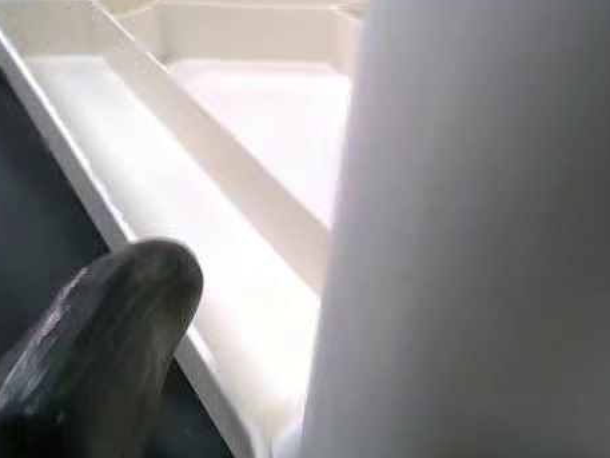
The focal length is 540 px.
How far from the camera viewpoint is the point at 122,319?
70 millimetres

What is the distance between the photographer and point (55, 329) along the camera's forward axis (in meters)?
0.066

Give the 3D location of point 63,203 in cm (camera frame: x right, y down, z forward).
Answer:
(-8.7, -0.9, 19.5)

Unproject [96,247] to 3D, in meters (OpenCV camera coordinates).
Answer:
(-0.072, 0.006, 0.187)

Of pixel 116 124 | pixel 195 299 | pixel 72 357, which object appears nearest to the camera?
pixel 72 357

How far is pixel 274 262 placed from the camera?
0.172 m

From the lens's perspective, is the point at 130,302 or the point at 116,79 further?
the point at 116,79

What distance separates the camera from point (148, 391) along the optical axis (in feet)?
0.239

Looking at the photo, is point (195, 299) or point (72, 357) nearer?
point (72, 357)

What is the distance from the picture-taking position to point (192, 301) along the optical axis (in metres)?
0.088

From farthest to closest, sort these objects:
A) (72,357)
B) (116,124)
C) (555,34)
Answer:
(116,124), (72,357), (555,34)

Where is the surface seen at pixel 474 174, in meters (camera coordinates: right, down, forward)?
(0.015, -0.005, 0.048)

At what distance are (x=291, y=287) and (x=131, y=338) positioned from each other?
0.313 feet

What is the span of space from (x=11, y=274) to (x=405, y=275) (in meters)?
0.151

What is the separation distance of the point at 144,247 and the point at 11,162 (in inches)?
6.28

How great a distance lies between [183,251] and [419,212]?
0.157 feet

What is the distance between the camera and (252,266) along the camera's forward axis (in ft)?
0.561

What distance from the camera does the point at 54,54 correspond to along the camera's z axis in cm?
29.2

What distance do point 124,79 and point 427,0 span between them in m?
0.252

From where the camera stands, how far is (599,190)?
0.157 ft

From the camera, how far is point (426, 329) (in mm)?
60

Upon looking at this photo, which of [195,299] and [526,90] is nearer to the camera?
[526,90]
